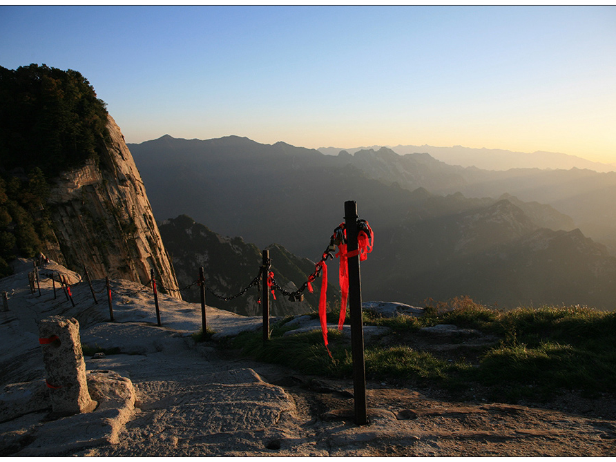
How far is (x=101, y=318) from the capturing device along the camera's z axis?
13159 millimetres

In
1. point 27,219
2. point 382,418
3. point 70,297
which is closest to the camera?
point 382,418

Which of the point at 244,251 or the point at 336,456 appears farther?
the point at 244,251

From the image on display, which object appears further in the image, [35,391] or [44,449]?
[35,391]

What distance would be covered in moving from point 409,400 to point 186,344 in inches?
279

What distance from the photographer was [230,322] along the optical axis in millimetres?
12379

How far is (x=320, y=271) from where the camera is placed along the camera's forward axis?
19.4 feet

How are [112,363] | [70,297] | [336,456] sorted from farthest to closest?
[70,297] > [112,363] > [336,456]

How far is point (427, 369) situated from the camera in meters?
6.29

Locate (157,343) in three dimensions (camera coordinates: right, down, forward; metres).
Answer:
(-4.53, 3.38, 10.19)

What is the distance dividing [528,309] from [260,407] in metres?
7.43

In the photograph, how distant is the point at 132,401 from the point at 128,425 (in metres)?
0.81

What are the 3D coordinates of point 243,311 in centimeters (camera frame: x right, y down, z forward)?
(-1045, 1310, 5499)

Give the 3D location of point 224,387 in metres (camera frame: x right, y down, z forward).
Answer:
(-1.40, 2.61, 5.67)

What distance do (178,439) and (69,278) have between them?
1911 centimetres

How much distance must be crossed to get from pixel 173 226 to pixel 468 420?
68.8 metres

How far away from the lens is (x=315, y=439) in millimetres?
4065

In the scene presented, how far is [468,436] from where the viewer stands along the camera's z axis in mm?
4106

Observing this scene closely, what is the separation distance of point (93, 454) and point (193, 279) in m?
57.2

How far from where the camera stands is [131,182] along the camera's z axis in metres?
30.6

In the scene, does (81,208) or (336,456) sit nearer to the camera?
(336,456)

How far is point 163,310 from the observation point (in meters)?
14.6

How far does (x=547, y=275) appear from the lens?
77.7 metres
